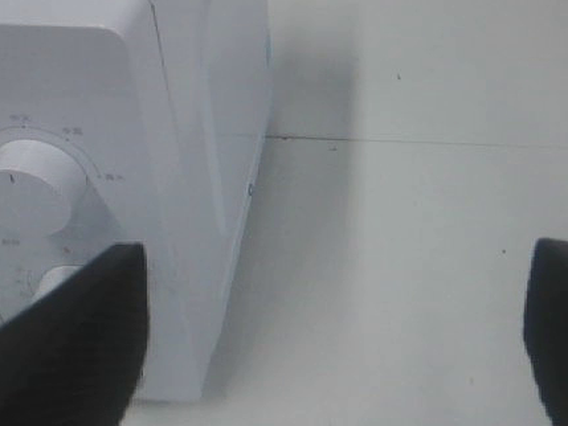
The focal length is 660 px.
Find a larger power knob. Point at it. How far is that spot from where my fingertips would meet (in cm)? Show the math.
Where the fingertips would meet: at (337, 288), depth ≈ 12.0 cm
Larger power knob: at (33, 185), depth ≈ 25.3 cm
Forward = object depth - fingertip depth = 25.3 - 12.0 = 13.3 cm
Right of the fingertips ≈ -11.5 cm
Down from the fingertips ≈ -0.5 cm
Total distance = √(forward² + right² + down²) = √(13.3² + (-11.5)² + (-0.5)²) = 17.6 cm
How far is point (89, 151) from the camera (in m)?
0.264
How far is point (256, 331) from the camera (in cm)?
42.9
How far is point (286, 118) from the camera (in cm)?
61.2
